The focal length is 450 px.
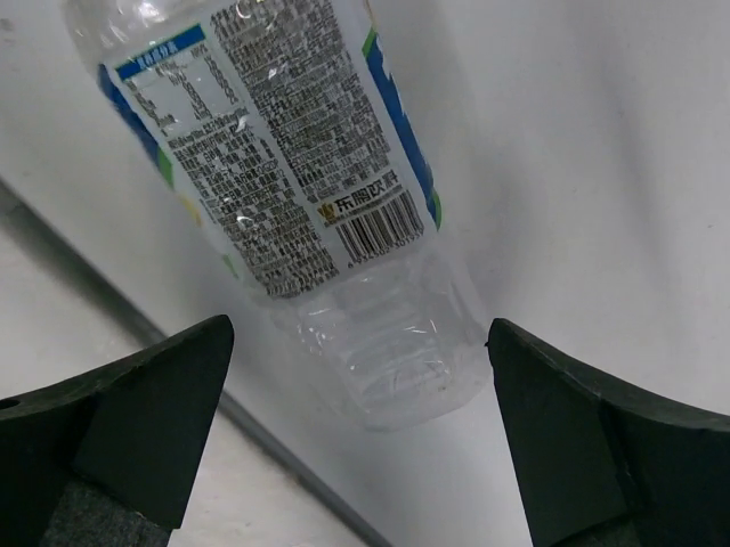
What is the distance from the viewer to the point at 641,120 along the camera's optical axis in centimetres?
15.9

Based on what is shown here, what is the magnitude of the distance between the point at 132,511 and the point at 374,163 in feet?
0.298

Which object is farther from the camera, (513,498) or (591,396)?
(513,498)

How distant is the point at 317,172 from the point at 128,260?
12.2 cm

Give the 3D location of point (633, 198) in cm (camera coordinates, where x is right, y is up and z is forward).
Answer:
(10.2, 2.8, 17.5)

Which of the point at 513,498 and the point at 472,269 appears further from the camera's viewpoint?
the point at 513,498

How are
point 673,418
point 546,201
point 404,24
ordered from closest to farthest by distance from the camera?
point 673,418 → point 404,24 → point 546,201

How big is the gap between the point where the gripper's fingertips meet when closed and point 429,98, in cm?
8.2

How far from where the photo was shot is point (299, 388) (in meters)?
0.226

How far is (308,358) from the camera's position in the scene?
21.5 cm

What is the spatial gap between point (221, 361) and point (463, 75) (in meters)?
0.123

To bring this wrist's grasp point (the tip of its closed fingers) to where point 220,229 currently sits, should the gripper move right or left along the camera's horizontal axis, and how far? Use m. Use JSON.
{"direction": "left", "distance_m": 0.032}

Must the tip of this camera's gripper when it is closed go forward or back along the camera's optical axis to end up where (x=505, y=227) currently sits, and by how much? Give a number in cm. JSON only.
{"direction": "forward", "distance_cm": 3.2}

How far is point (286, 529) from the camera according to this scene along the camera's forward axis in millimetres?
290

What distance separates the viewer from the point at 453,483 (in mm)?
274

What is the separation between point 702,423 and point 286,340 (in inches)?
6.70

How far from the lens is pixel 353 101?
0.097m

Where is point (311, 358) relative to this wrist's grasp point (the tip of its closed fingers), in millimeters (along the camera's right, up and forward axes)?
(-24, -23, 65)

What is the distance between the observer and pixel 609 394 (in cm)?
8.3

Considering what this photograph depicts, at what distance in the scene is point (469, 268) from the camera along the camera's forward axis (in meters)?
0.190

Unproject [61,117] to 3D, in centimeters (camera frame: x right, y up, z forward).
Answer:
(-10.9, 5.3, 15.3)

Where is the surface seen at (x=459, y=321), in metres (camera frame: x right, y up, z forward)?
(0.039, -0.024, 0.206)

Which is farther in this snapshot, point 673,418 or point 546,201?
point 546,201

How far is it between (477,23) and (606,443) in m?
0.128

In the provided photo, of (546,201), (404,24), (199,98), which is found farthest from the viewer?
(546,201)

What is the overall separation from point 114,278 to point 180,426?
0.339 feet

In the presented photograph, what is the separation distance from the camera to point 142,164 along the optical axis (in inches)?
6.40
